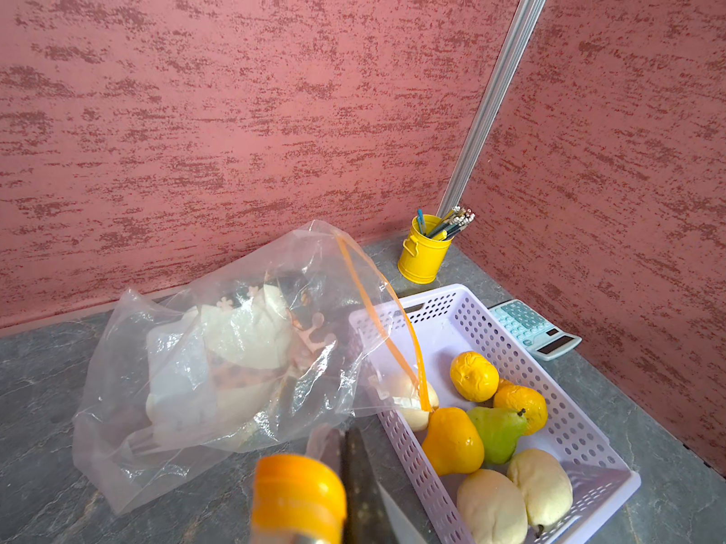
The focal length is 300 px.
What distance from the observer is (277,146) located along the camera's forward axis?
0.51 m

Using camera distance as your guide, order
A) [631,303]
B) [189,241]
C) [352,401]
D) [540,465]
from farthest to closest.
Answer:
[631,303] > [189,241] > [540,465] > [352,401]

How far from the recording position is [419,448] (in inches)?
14.45

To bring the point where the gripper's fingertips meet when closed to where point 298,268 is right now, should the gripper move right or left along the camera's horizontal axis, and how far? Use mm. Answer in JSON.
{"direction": "left", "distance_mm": 103}

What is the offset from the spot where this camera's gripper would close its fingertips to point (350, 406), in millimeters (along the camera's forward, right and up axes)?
(273, -10, -102)

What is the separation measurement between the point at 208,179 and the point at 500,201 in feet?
2.21

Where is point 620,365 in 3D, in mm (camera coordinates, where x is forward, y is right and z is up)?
(662, 524, -179)

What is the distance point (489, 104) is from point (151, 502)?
910mm

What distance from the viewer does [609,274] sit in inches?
25.28

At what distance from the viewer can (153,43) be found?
348 mm

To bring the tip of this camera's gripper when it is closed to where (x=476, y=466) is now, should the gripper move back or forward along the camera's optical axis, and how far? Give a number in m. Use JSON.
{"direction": "forward", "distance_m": 0.298}

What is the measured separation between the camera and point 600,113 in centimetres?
59.8

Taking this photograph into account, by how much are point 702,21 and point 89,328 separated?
1026 mm

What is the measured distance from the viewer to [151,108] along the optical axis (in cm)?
38.4

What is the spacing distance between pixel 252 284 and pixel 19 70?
0.35 meters

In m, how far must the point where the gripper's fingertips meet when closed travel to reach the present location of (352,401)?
0.29

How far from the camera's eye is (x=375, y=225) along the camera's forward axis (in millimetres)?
783

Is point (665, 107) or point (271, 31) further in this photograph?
point (665, 107)

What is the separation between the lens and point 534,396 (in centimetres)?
46.5

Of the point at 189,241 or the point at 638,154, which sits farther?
the point at 638,154

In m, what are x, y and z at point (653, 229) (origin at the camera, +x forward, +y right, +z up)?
(0.575, 0.512, 0.071)

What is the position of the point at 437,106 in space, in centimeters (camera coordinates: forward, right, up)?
(66.7, 15.7, 33.4)

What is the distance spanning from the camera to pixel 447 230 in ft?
2.03

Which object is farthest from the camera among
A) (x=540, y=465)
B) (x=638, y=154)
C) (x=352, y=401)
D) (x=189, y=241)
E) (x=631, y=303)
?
(x=631, y=303)

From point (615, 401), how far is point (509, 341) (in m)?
0.25

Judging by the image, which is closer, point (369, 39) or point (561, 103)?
point (369, 39)

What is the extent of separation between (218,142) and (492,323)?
529mm
